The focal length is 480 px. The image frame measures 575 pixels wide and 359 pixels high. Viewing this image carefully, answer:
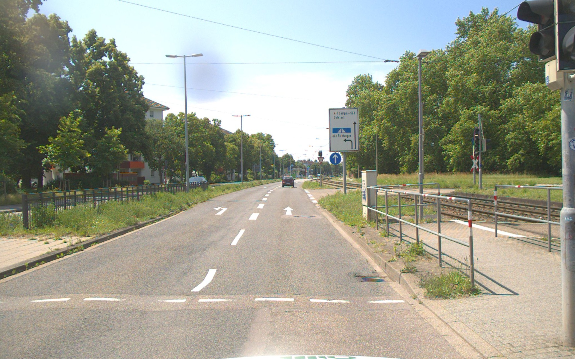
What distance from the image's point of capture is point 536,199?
20.9 meters

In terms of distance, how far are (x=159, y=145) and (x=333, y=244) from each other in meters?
69.7

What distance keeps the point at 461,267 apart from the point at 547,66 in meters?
75.5

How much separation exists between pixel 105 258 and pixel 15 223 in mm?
5624

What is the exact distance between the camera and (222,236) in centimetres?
1218

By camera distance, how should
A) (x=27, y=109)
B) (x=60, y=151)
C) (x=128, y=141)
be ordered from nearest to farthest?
(x=60, y=151) → (x=27, y=109) → (x=128, y=141)

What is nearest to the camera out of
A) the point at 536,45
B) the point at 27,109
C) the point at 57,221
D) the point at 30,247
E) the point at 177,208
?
the point at 536,45

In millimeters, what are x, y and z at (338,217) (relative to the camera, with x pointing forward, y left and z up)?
(15856, -1524, -1276)

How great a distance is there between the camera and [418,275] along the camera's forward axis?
22.4 feet

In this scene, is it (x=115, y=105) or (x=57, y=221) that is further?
(x=115, y=105)

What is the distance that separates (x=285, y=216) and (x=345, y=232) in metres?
5.08

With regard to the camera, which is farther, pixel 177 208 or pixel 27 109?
pixel 27 109

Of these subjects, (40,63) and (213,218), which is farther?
(40,63)

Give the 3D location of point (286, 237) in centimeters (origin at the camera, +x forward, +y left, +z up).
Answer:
(1180, 14, -142)

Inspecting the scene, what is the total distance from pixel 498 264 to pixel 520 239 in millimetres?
2392

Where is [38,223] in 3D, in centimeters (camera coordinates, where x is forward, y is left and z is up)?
(1186, 623, -109)

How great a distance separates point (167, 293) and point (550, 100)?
5747 cm

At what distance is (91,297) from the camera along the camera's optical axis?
609 centimetres

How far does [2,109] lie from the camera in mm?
28543

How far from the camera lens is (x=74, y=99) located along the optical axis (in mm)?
46694

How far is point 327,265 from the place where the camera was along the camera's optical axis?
27.8ft

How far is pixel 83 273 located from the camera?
767 cm

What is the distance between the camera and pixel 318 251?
9845 mm
